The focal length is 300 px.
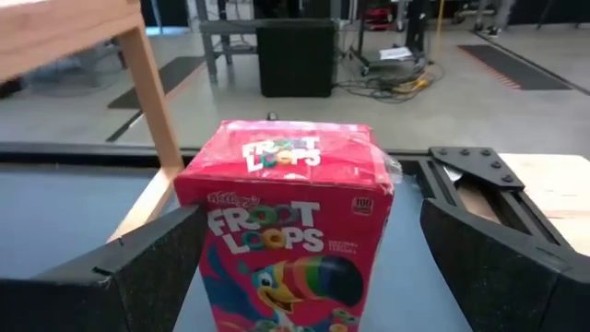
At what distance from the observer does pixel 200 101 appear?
100.43 inches

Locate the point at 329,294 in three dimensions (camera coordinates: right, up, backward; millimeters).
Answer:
(15, -54, -123)

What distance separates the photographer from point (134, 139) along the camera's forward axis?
1990 millimetres

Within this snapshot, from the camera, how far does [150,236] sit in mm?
76

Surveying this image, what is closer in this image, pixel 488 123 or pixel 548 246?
pixel 548 246

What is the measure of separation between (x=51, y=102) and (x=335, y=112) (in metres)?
2.409

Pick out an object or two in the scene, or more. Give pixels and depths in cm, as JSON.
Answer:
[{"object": "red cereal box", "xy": [293, 221], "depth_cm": 10.4}]

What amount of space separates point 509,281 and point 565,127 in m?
2.617

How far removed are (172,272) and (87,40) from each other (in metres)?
0.159

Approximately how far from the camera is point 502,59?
3.114m

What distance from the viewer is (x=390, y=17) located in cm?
347.0

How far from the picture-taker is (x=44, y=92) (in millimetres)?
2734

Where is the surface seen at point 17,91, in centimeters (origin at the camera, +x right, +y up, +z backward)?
(-257.6, 66.7, -278.3)

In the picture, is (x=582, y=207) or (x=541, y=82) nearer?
(x=582, y=207)

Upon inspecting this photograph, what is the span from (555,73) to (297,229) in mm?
3612

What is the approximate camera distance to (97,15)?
0.179 m

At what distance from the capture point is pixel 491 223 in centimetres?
8.3

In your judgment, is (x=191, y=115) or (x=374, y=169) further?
(x=191, y=115)
